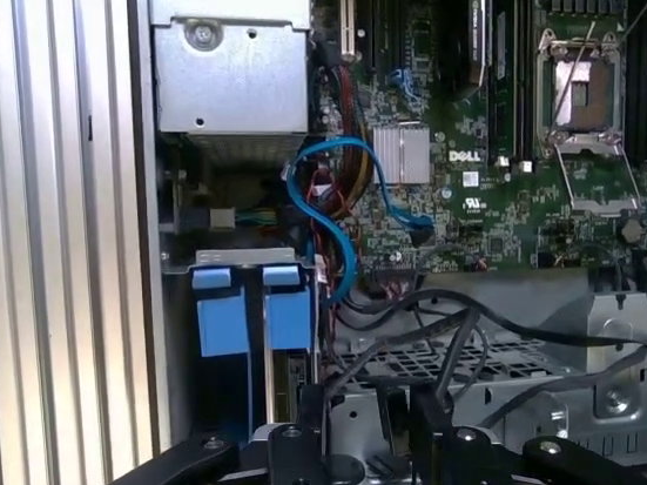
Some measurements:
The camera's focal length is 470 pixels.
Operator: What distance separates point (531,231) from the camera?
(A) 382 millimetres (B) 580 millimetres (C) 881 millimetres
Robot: (A) 382 millimetres
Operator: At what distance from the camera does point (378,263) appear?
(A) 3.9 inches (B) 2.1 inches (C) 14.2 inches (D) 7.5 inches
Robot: (C) 14.2 inches
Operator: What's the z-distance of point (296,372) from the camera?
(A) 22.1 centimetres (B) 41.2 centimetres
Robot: (A) 22.1 centimetres
